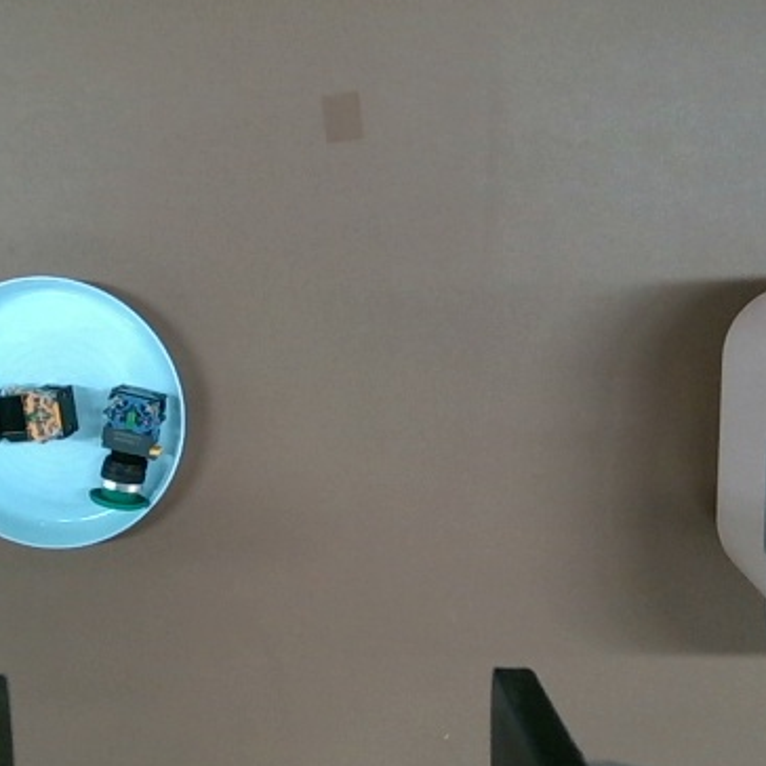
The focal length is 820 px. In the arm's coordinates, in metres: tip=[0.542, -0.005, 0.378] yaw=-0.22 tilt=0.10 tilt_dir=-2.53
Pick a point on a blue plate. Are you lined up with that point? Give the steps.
Blue plate: at (41, 329)
Spot straight below the gripper: (330, 379)
Error right in the picture ≈ -0.195 m
Error up in the picture ≈ 0.037 m
Picture right, in the arm's axes = (cos(yaw), sin(yaw)) = (cos(-0.22), sin(-0.22)) = (0.976, -0.218)
Picture up, in the arm's axes = (-sin(yaw), cos(yaw)) = (0.218, 0.976)
Move = error right * picture right + error up * picture up = -0.195 * (0.976, -0.218) + 0.037 * (0.218, 0.976) = (-0.182, 0.079) m
New position = tip + move = (0.542, -0.005) + (-0.182, 0.079) = (0.360, 0.074) m
Distance to move = sqrt((-0.182)^2 + 0.079^2) = 0.198 m
Lined up (within 0.02 m)? 0.198 >= 0.02, so no
